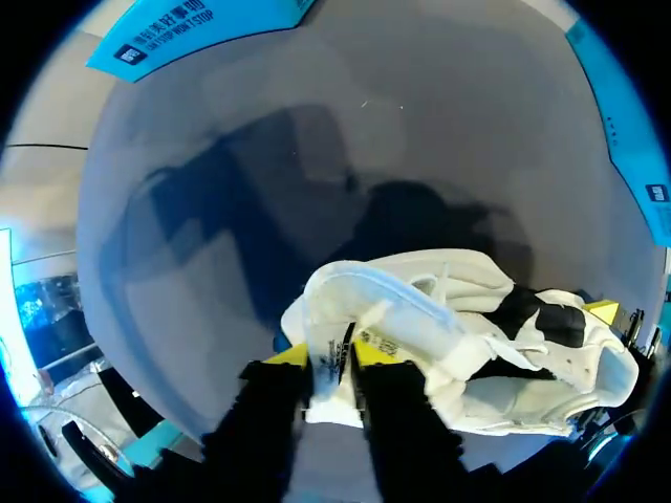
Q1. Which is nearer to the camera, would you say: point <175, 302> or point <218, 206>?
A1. point <218, 206>

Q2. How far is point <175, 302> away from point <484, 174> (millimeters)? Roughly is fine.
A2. 309

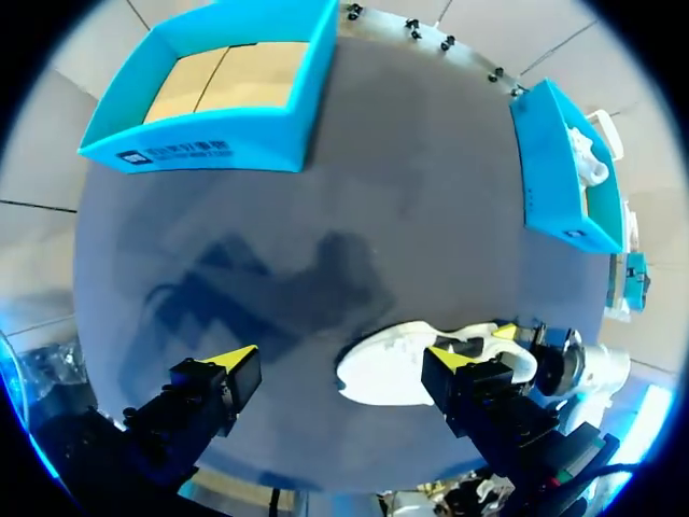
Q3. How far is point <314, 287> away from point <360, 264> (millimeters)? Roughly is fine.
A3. 67

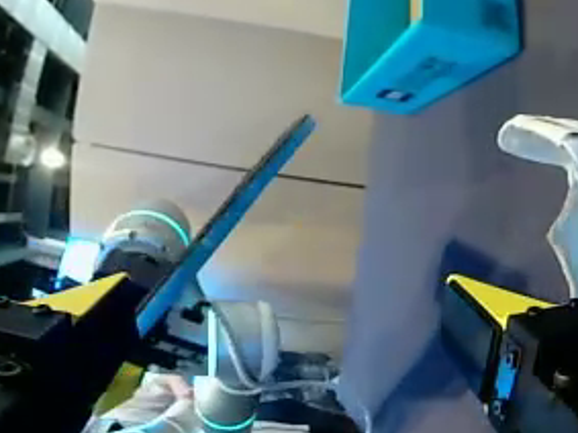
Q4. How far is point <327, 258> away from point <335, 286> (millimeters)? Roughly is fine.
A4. 163

